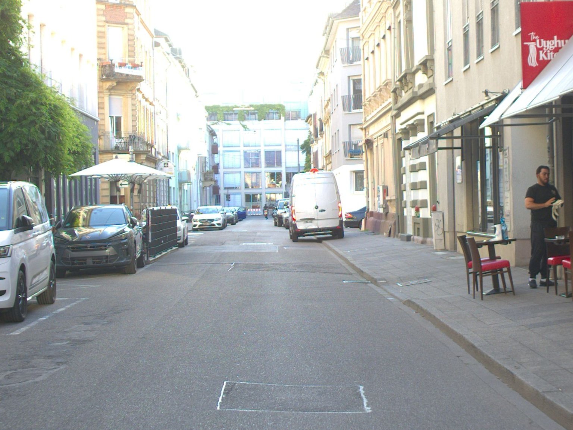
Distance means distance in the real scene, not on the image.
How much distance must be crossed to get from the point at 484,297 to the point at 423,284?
16.0 feet

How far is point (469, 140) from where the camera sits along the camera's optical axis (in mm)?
29546

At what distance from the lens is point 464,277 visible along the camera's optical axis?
2312cm

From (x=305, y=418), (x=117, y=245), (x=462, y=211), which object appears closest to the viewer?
(x=305, y=418)

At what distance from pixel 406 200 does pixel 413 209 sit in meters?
0.61

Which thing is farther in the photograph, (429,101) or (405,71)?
(405,71)

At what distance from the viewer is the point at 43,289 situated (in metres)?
17.7

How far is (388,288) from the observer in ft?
77.0

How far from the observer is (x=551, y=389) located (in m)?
9.91

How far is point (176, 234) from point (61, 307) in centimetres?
1868

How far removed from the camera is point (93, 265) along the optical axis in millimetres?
27711

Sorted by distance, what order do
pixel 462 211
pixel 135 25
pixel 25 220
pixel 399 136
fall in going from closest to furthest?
pixel 25 220 < pixel 462 211 < pixel 399 136 < pixel 135 25

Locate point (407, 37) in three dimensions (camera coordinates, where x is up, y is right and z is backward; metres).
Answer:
(6.03, 4.14, -43.73)

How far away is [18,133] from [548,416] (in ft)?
82.5

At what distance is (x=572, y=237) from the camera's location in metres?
17.2

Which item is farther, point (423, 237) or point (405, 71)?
point (405, 71)

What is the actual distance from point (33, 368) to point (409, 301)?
919cm

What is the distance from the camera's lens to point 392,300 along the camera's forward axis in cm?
2011

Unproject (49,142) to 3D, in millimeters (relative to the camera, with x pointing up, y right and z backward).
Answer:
(1866, -6089, -32890)

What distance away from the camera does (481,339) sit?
1337cm

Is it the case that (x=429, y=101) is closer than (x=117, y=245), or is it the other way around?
(x=117, y=245)

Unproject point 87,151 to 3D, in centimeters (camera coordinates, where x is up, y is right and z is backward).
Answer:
(195, -619, -3970)

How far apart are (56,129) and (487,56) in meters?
12.1
